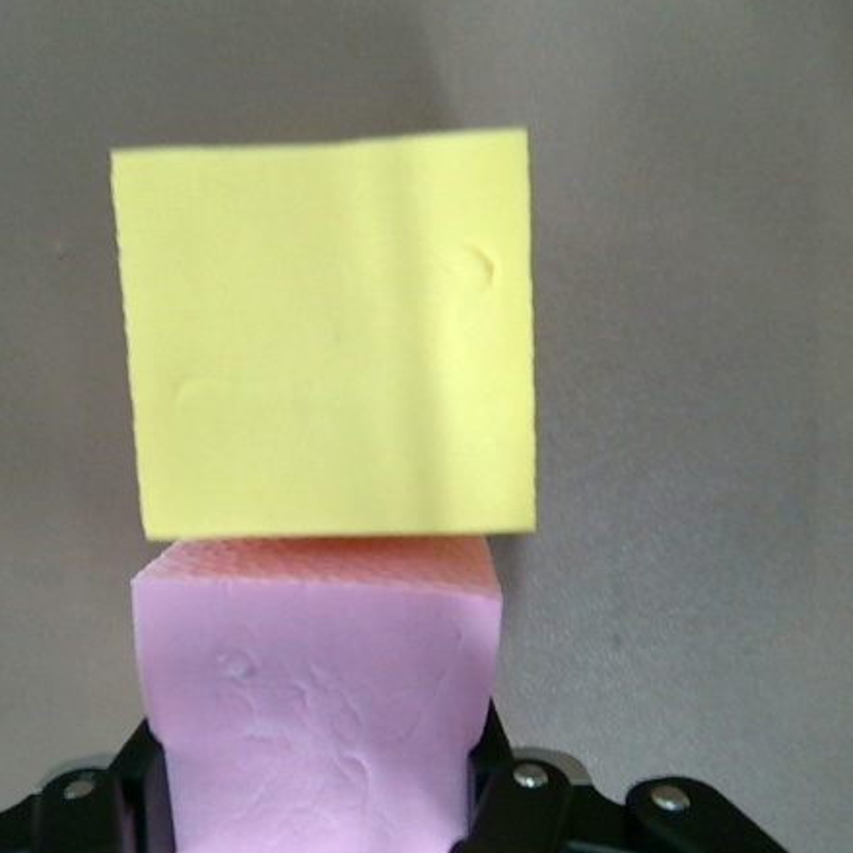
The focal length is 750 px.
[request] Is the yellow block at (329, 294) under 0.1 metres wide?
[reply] yep
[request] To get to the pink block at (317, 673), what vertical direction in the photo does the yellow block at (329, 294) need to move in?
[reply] down
